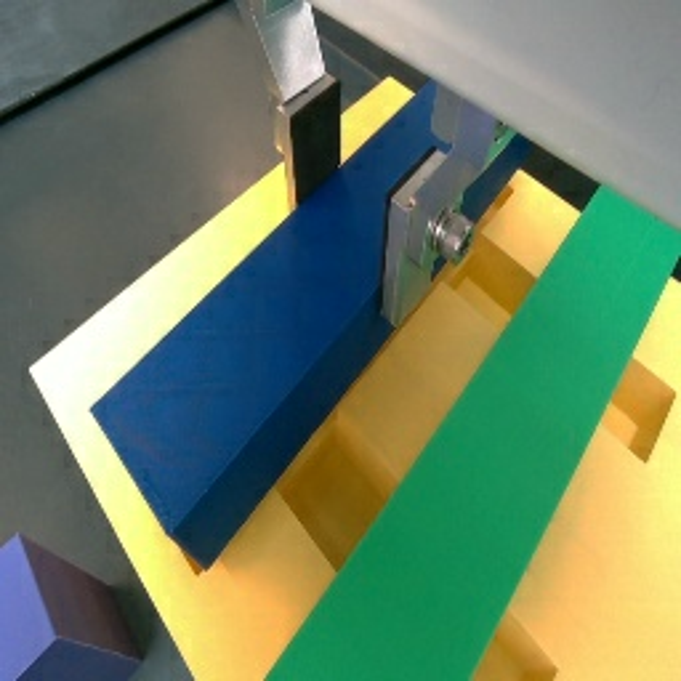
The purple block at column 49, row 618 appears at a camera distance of 11.9 cm.
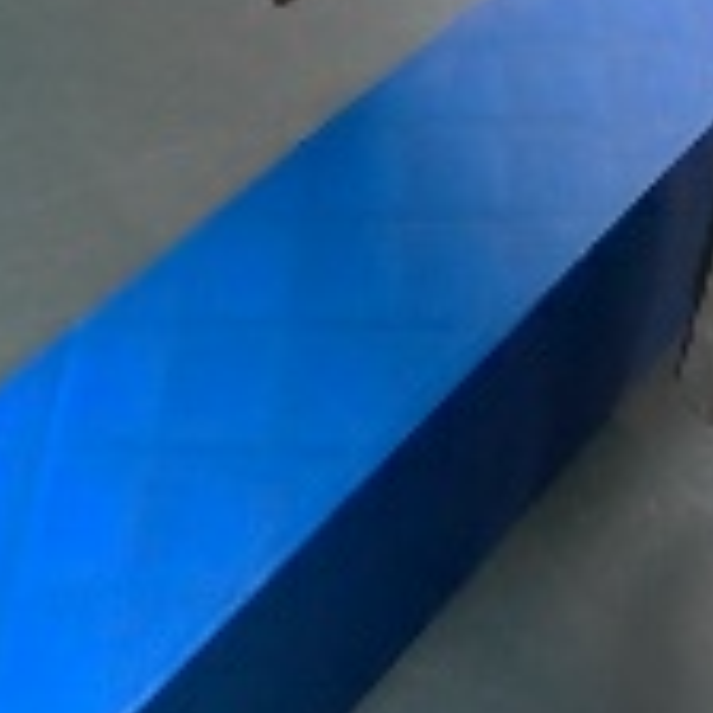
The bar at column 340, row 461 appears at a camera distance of 10.9 cm.
